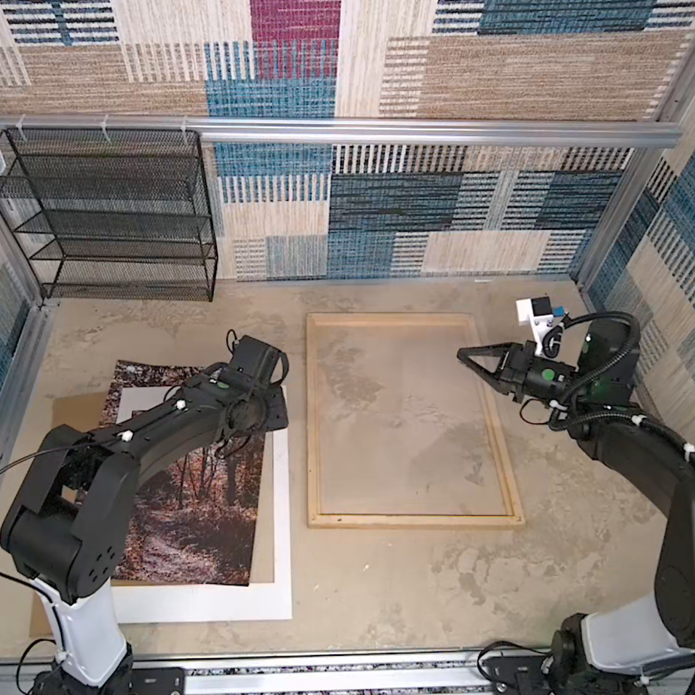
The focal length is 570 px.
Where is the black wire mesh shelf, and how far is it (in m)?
(101, 214), 1.127 m
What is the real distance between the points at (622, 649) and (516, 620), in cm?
24.0
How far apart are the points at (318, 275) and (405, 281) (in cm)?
19.3
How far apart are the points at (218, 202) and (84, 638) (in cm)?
79.4
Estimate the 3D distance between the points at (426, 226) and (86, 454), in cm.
87.2
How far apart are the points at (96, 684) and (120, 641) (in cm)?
4.8
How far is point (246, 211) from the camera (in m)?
1.141
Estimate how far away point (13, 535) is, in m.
0.494
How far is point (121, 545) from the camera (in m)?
0.525
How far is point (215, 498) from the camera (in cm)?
92.5
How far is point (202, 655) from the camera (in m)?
0.794
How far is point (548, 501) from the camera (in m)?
0.925
